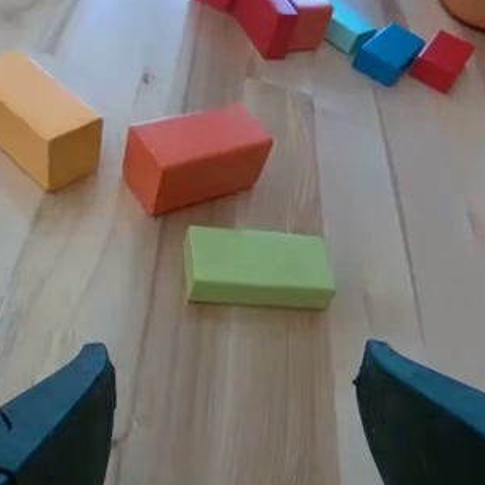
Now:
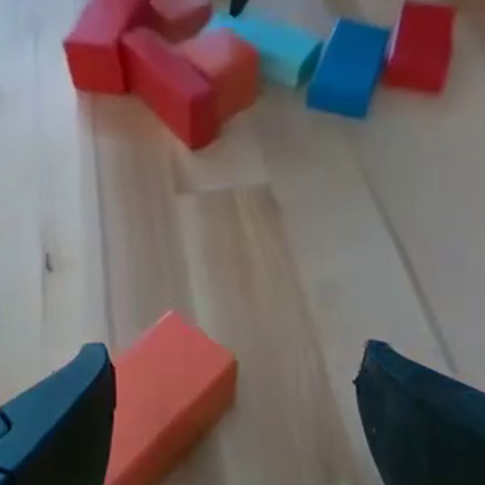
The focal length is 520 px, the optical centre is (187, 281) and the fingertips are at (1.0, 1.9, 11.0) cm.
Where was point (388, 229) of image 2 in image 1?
[385, 149]
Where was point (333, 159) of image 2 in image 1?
[361, 100]
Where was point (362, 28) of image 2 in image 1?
[406, 33]
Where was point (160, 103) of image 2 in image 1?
[251, 23]
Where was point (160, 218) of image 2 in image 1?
[232, 85]
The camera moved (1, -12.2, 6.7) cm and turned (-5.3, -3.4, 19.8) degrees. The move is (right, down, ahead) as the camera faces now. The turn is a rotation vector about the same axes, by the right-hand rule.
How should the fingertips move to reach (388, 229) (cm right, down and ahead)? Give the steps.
In image 1: (385, 149)
Lens distortion: small
With the camera's turn undone = (385, 149) rotated by (5.3, 3.4, -19.8) degrees = (359, 25)
Parallax in y = 25 - 229 = -204 px
Pixels from centre = 25 - 281 = -256 px
Depth = (focal length * move down - pixels from centre * move ahead) / parallax = (520 * (-12.2) - (-256) * 6.7) / (-204) = (-6344 - (-1715.2)) / (-204) = -4628.8 / (-204) = 22.7 cm
Right of the camera = (x - centre x) * depth / focal length = (388 - 187) * 22.7 / 520 = 8.8 cm
Down from the camera = (y - centre y) * depth / focal length = (229 - 281) * 22.7 / 520 = -2.3 cm
From the fingertips = (right, down, depth) - fingertips = (8.8, -2.3, 22.7) - (1.0, 1.9, 11.0) = (7.8, -4.2, 11.7) cm
Between the fingers? no
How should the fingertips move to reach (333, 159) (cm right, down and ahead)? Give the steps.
In image 1: (361, 100)
Lens distortion: small
With the camera's turn undone = (361, 100) rotated by (5.3, 3.4, -19.8) degrees = (318, -17)
Parallax in y = -17 - 159 = -176 px
Pixels from centre = -17 - 281 = -298 px
Depth = (focal length * move down - pixels from centre * move ahead) / parallax = (520 * (-12.2) - (-298) * 6.7) / (-176) = (-6344 - (-1996.6)) / (-176) = -4347.4 / (-176) = 24.7 cm
Right of the camera = (x - centre x) * depth / focal length = (333 - 187) * 24.7 / 520 = 6.9 cm
Down from the camera = (y - centre y) * depth / focal length = (159 - 281) * 24.7 / 520 = -5.8 cm
From the fingertips = (right, down, depth) - fingertips = (6.9, -5.8, 24.7) - (1.0, 1.9, 11.0) = (5.9, -7.7, 13.7) cm
Between the fingers? no
